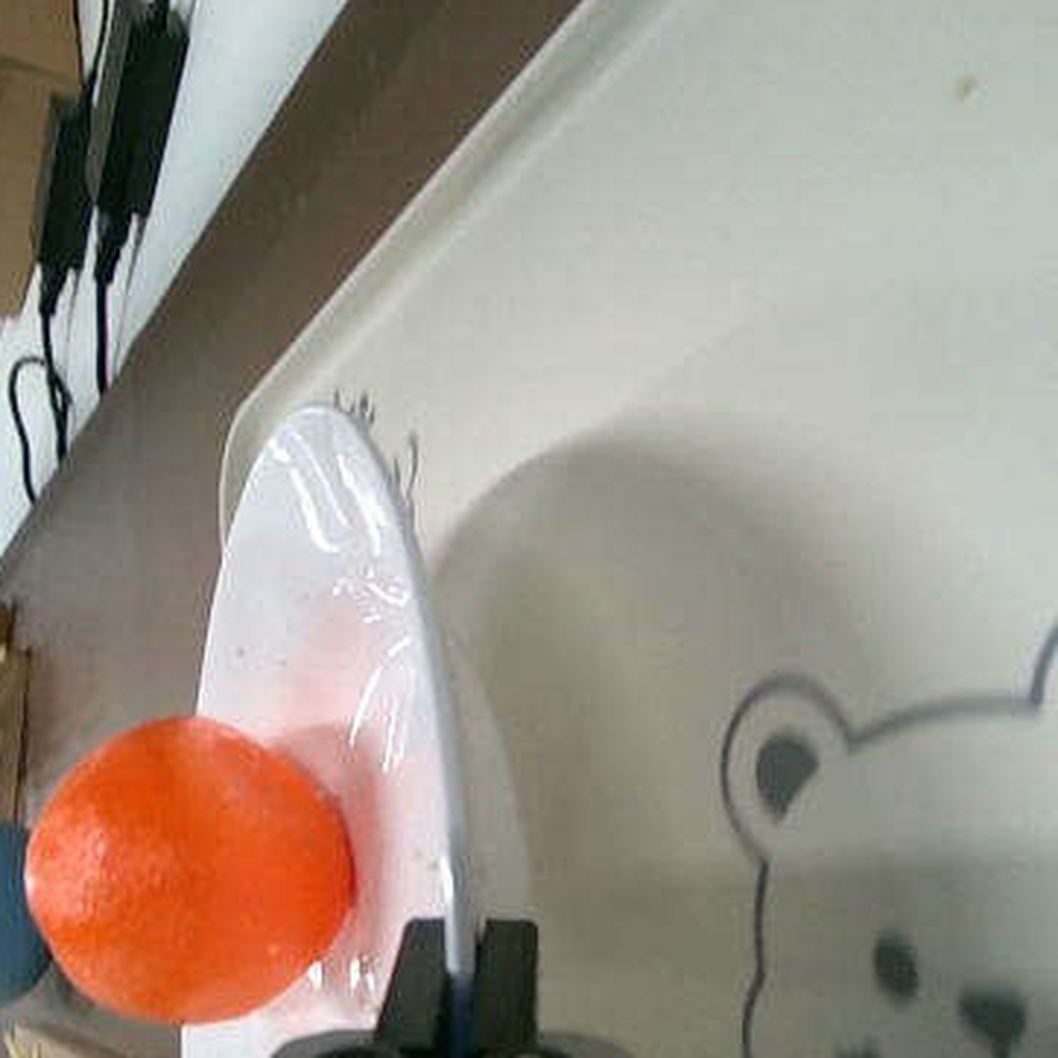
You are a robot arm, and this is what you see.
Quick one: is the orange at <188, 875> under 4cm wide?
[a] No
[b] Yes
a
